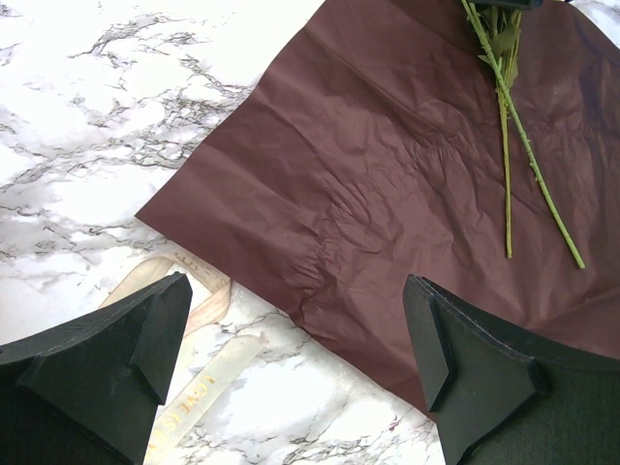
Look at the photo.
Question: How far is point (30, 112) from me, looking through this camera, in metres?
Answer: Approx. 0.317 m

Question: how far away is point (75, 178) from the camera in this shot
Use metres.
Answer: Approx. 0.317 m

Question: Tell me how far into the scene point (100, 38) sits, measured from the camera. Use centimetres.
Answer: Approx. 34.4 cm

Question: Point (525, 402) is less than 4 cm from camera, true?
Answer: No

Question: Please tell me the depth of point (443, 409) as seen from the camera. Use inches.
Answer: Approx. 4.4 in

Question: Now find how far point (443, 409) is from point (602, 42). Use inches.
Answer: Approx. 24.3 in

